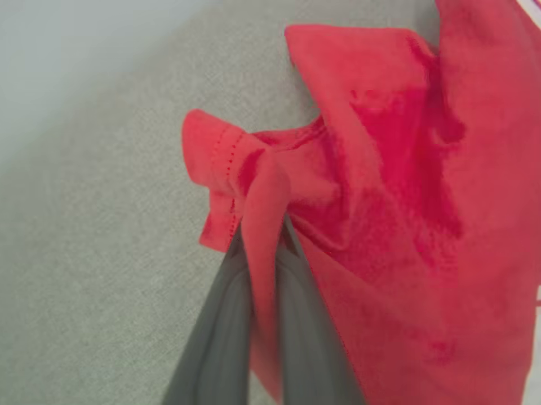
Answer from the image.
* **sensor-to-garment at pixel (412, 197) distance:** 17.3 cm.
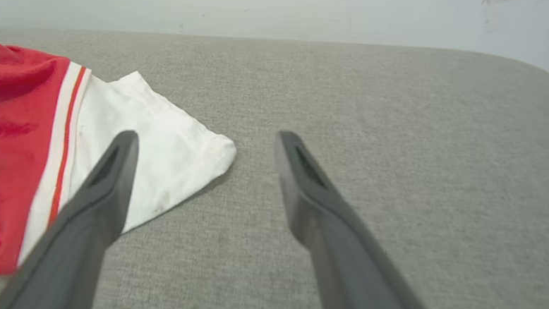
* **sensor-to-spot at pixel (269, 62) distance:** 34.9 cm.
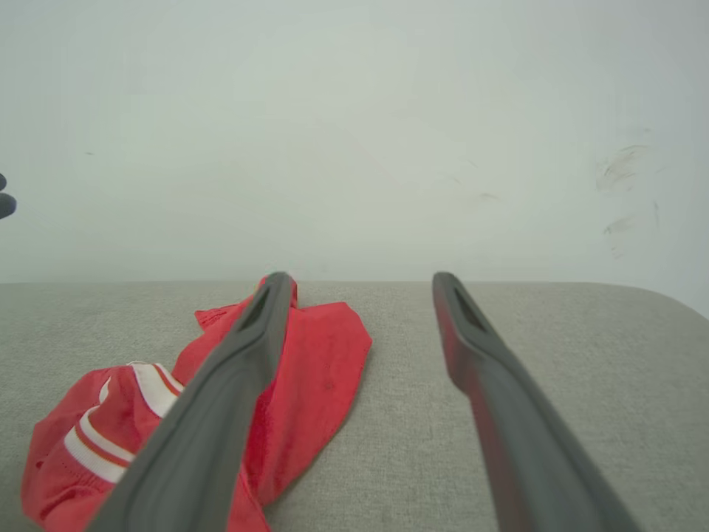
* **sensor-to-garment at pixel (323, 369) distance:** 26.6 cm.
